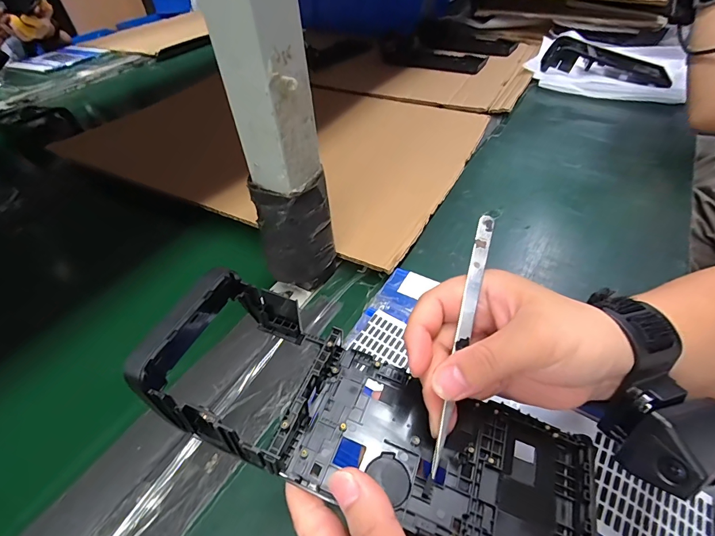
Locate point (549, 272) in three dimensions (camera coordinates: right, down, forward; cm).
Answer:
(19.3, 0.4, 37.9)

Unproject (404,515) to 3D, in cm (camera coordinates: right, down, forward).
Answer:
(2.1, 11.0, 16.9)

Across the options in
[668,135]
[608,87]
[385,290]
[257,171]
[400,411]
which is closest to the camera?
[400,411]

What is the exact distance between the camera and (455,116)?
61.5 centimetres

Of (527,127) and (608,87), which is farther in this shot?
(608,87)

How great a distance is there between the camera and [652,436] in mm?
172

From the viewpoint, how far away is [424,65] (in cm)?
80.0

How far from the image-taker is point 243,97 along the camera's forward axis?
0.243 meters

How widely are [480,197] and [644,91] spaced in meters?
0.458

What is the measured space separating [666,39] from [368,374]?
0.979 meters

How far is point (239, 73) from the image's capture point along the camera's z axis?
23.2 centimetres

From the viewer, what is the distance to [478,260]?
0.202m

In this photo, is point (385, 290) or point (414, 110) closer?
point (385, 290)

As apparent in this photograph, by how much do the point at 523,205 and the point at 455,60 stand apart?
48.0 cm

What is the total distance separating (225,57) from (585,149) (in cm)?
51.9

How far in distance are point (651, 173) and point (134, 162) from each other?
0.691 metres

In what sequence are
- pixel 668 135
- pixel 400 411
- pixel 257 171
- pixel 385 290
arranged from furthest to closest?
pixel 668 135 → pixel 385 290 → pixel 257 171 → pixel 400 411

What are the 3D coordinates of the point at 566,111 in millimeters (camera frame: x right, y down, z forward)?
(359, -269, 647)

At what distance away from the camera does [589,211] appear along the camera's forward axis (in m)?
0.454

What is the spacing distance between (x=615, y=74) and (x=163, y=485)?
0.906m

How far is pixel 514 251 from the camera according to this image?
1.307 ft

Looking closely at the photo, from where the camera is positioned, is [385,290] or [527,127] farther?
[527,127]

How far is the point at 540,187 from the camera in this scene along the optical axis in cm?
48.8
